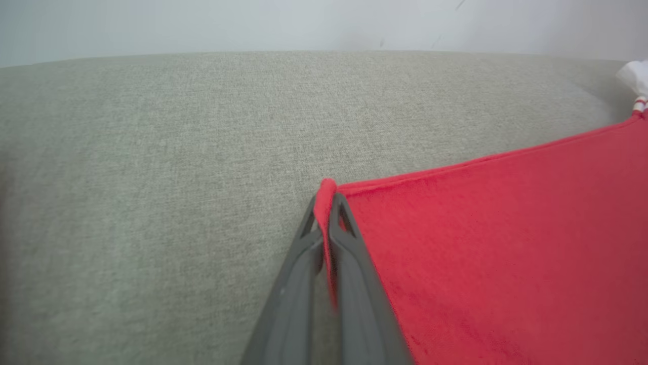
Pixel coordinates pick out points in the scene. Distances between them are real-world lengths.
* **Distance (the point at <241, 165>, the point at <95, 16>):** 335 mm
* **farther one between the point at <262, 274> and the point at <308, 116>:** The point at <308, 116>
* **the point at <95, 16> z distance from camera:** 278 mm
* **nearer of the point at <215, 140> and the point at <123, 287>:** The point at <123, 287>
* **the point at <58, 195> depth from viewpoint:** 104 mm
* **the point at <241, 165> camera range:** 120 mm
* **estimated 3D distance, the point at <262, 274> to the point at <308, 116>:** 91 mm
